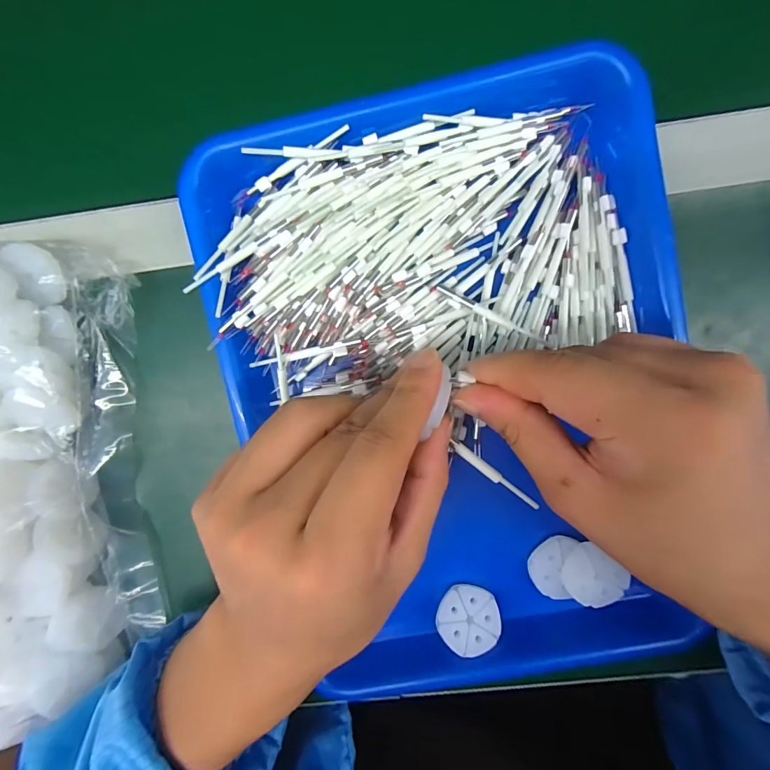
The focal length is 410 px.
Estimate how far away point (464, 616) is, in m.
0.251
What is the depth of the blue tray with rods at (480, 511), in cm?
24.2
